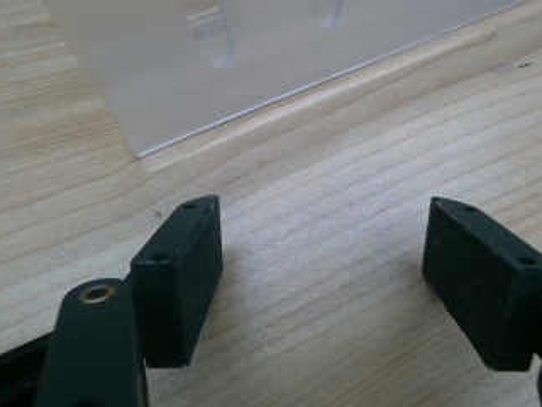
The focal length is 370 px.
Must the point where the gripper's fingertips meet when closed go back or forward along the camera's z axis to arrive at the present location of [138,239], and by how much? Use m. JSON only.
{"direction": "forward", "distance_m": 0.044}

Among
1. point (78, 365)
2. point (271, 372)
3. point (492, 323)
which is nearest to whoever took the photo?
point (78, 365)

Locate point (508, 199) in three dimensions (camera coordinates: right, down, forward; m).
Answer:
(0.107, -0.002, 0.160)

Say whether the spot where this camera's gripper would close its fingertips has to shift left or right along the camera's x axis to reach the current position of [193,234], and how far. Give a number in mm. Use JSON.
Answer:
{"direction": "left", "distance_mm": 32}

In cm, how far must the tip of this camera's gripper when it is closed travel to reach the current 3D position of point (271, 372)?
5.6

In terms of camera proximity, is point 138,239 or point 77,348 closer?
point 77,348

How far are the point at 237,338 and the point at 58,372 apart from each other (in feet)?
0.29

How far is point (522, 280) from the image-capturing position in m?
0.07

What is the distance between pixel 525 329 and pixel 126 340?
81mm

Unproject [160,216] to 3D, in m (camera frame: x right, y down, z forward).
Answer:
(-0.048, 0.006, 0.162)

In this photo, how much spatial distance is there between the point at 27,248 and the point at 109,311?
0.378ft

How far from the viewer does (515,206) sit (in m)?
0.16

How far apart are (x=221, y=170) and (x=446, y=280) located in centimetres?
10.7

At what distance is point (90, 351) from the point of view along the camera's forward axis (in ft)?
0.19

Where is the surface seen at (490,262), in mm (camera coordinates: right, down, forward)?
(51, 13, 82)

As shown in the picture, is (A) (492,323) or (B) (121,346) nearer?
(B) (121,346)

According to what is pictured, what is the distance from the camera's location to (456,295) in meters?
0.10

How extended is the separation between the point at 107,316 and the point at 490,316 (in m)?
0.08

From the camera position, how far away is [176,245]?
8.0 centimetres

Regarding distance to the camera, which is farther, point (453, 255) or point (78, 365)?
point (453, 255)

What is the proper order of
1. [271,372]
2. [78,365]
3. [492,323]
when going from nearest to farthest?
[78,365], [492,323], [271,372]

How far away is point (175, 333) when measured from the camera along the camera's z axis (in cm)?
7.7

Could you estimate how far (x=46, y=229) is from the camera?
0.16m

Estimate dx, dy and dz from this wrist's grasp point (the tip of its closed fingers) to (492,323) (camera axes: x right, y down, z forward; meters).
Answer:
(0.036, 0.020, -0.031)

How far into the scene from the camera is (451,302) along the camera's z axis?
10.3cm

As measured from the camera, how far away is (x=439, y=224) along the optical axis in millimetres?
113
